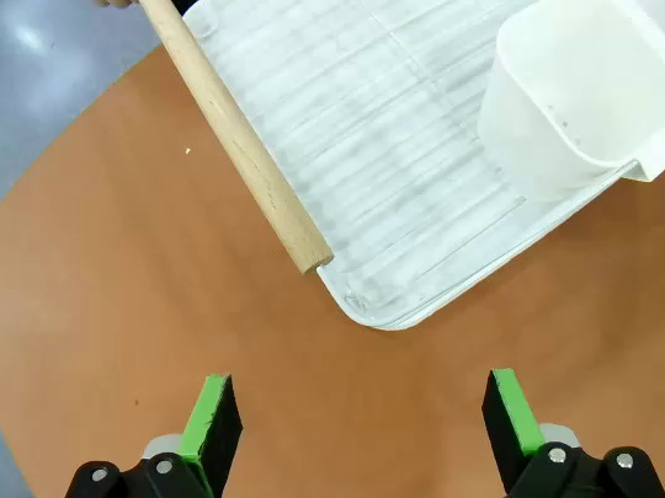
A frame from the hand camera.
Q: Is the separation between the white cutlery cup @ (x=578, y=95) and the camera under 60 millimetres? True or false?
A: false
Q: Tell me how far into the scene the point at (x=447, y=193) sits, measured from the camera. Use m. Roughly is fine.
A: 0.29
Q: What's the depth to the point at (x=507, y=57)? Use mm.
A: 153
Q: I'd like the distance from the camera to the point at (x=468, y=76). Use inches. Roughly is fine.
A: 12
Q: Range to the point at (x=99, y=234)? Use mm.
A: 338
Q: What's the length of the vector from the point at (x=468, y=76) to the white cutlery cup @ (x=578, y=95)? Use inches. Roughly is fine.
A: 7
